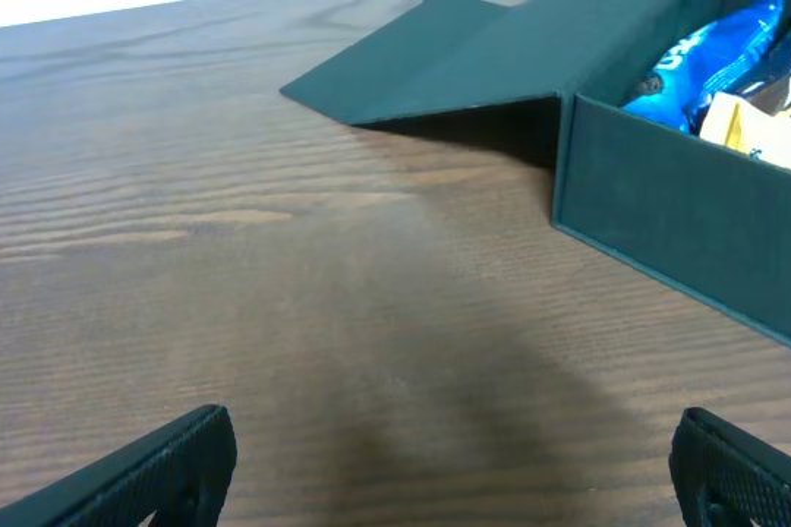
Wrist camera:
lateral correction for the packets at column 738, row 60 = Right.
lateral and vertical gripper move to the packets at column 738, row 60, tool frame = Right 158 mm, then up 59 mm.
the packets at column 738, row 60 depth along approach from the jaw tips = 208 mm.
